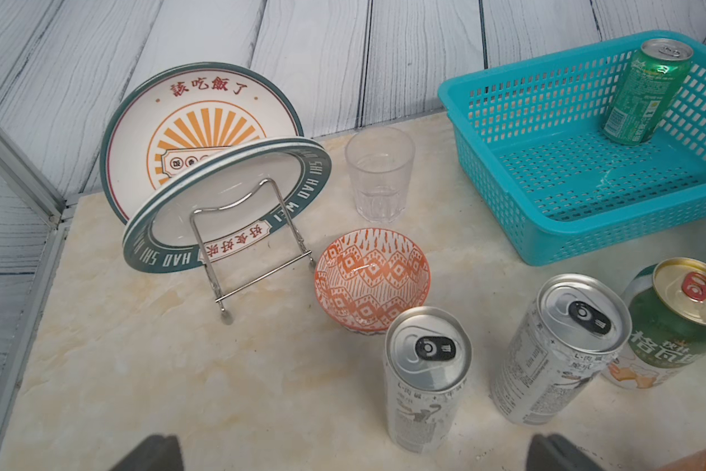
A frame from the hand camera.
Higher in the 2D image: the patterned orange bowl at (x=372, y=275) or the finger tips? the patterned orange bowl at (x=372, y=275)
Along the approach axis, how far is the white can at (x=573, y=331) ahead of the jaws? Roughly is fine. 12 cm
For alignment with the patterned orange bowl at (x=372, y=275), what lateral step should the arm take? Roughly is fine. 3 cm right
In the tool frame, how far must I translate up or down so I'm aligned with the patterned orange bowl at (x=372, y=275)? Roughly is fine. 14 cm down
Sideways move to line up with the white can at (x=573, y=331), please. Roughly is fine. 14 cm right
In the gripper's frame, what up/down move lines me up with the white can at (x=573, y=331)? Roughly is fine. 7 cm down
